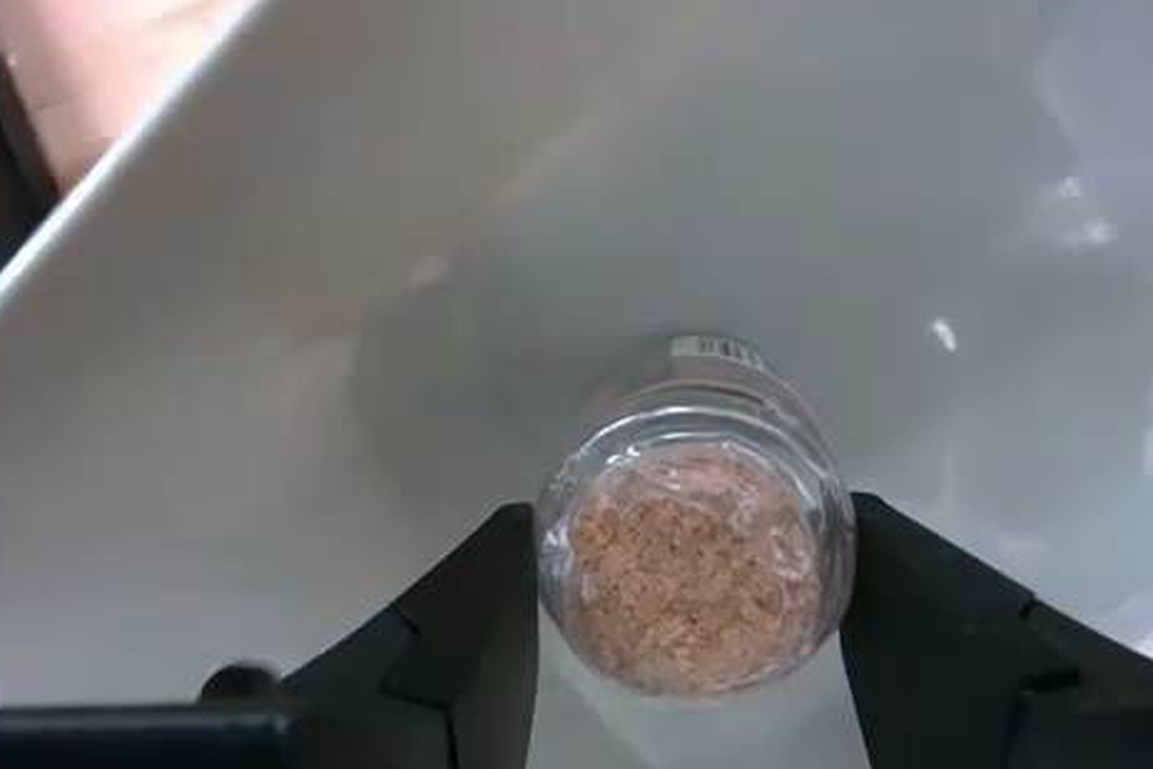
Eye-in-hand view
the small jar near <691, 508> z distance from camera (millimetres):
85
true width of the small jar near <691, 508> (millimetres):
38
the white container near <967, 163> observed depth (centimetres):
12
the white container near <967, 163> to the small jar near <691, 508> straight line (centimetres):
8
